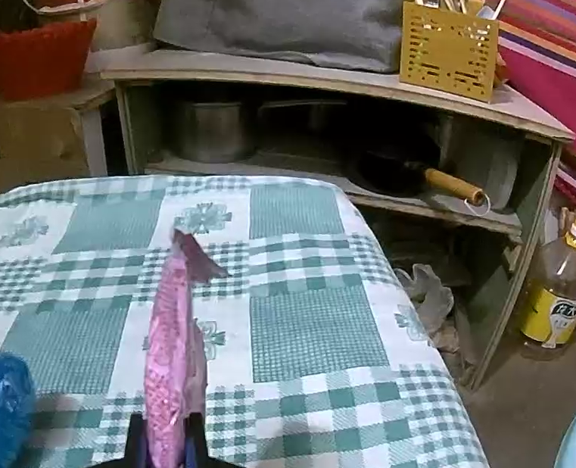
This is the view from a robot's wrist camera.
### Looking at this photo, is the point at <509, 460> or the point at <52, 198> farther from where the picture was taken?
the point at <509, 460>

### Going by depth from the camera, is the point at <13, 319> the nearer one relative to the point at <424, 450>? Return a boolean.
false

### Would you say the point at <57, 96> is behind the point at <369, 382>, depth-wise, from the camera's view? Return a boolean.
true

### What's the camera depth reading for the point at <412, 441>? [inches]
8.7 inches

### What's the distance between the point at <13, 319> and the point at <369, 382>? [inches]
9.4 inches

